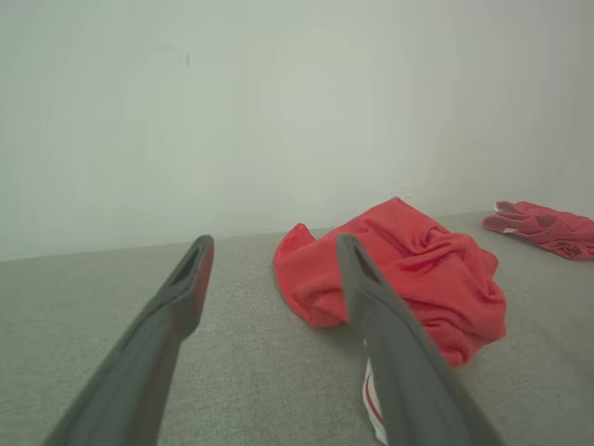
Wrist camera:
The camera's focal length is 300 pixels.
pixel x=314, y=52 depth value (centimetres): 54.5
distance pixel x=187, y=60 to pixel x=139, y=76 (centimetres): 8.2
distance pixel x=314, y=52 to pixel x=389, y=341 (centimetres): 57.8
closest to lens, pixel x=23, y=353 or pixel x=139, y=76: pixel x=23, y=353
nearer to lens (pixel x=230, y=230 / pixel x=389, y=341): pixel x=389, y=341
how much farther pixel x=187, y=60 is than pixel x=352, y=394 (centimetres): 25.9
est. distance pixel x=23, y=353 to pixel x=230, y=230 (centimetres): 41.6
